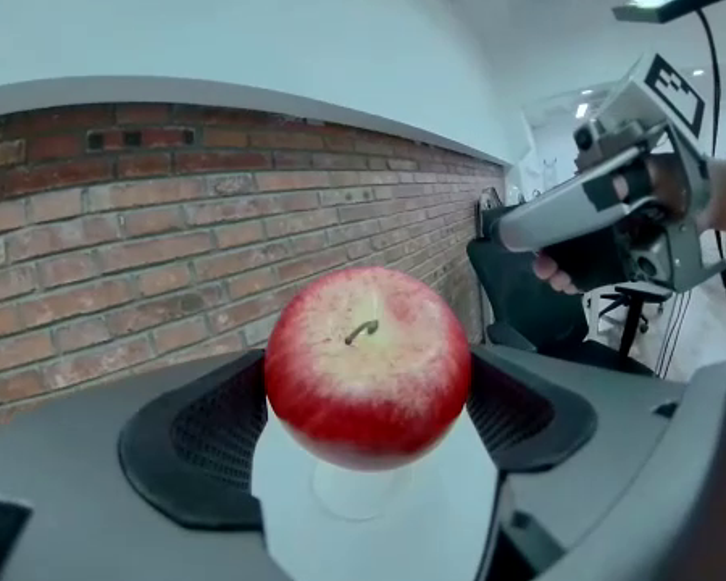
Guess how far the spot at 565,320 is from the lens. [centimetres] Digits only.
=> 89.4
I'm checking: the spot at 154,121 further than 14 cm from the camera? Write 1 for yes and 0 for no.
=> 1
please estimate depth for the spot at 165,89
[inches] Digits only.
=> 10.3
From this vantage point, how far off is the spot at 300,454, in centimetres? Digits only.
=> 40.9
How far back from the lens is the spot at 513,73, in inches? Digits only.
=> 71.2
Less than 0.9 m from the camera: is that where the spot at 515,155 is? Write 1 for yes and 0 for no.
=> 0
